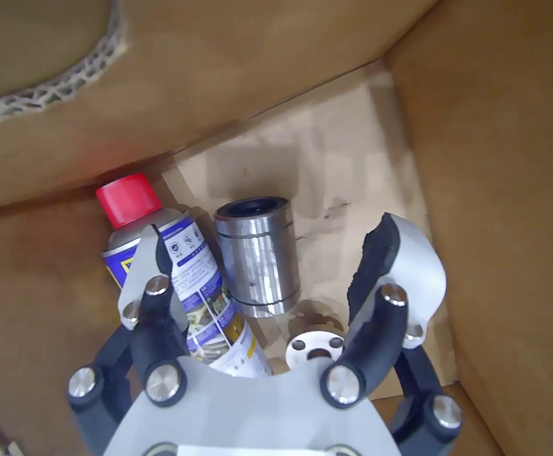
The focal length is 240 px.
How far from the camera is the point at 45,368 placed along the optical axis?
102 mm

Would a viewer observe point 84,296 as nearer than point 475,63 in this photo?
No

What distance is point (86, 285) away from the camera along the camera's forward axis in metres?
0.136

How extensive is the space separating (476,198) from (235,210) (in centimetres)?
13.2

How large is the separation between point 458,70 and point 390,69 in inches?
2.44

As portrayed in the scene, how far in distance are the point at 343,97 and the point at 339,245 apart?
0.107 m

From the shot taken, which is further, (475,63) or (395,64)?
(395,64)

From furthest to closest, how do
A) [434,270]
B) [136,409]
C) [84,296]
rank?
[84,296] > [434,270] > [136,409]

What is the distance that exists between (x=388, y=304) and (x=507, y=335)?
0.387 ft

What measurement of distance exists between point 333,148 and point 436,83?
68mm

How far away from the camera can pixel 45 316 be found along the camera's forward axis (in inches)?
4.31

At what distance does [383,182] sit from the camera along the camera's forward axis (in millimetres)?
171

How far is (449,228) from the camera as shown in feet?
0.502

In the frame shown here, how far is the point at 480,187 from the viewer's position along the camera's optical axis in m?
0.110

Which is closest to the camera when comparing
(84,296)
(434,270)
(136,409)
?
(136,409)

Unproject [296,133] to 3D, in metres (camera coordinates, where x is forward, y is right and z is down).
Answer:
(0.162, 0.012, -0.065)

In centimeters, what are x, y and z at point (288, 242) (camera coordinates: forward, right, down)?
(14.3, 0.5, 0.9)

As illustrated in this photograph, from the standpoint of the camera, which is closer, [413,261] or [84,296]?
[413,261]

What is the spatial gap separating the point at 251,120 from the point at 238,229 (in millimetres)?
80

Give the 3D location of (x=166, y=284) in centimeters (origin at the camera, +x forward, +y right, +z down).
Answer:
(8.1, -4.0, 2.0)

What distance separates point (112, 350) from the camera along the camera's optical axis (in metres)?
0.076

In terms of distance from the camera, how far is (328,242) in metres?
0.189

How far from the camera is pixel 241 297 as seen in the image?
15.3 cm
